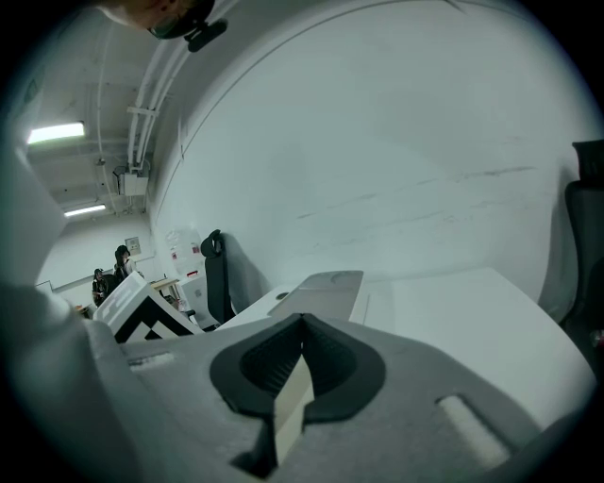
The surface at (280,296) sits 59 centimeters from the camera.
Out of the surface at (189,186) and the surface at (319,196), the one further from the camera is the surface at (189,186).
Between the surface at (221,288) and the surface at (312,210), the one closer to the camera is the surface at (312,210).
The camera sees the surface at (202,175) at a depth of 97 centimeters.
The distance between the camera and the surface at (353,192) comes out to 48 centimeters.
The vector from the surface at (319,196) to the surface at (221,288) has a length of 72 centimeters.
